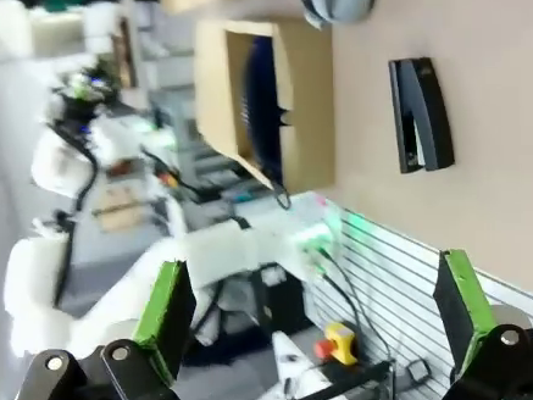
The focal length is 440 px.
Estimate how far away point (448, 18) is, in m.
0.390
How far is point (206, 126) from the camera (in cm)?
87.4
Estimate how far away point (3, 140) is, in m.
4.849
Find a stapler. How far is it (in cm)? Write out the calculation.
Pixel: (421, 114)
Edge pixels: (415, 57), (428, 171)
Size in pixels = √((428 − 415)² + (171 − 57)²) = 115 px
True size ≈ 11.4 cm
Depth = focal length × true size / size in pixels = 440 × 11.4 / 115 = 43.6 cm
